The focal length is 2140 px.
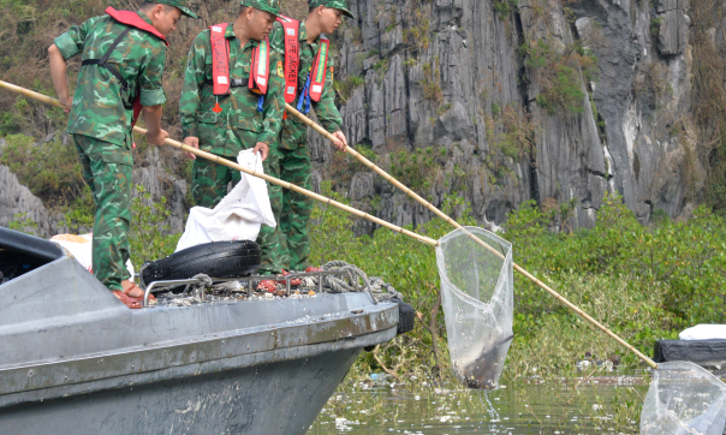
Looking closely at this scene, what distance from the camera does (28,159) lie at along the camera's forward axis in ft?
159

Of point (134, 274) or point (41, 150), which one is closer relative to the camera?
point (134, 274)

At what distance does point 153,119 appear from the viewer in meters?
12.7

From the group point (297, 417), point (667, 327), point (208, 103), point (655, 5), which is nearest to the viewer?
point (297, 417)

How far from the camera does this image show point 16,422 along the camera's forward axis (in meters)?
8.76

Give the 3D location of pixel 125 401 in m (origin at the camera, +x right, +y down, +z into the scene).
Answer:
(-1.07, 0.83, 9.57)

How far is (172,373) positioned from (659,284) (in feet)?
56.0

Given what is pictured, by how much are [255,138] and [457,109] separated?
35905 millimetres

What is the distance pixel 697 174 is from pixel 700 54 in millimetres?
3618

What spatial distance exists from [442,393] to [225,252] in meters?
7.03

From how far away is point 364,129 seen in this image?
5111 cm

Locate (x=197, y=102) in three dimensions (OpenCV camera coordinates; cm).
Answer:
(-111, -77, 1435)

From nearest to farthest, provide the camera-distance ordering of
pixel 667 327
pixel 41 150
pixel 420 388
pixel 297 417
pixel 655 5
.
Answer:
pixel 297 417, pixel 420 388, pixel 667 327, pixel 41 150, pixel 655 5

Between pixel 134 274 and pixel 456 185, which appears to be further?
pixel 456 185

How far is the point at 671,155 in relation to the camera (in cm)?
5786

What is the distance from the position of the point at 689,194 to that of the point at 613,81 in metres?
4.00

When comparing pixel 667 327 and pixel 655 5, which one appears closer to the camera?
pixel 667 327

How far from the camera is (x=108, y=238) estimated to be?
11359 mm

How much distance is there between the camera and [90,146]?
464 inches

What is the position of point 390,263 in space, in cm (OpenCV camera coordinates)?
(31, 53, 2427)

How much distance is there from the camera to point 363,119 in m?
51.3

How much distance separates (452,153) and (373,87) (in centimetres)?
275

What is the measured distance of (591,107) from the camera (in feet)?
183
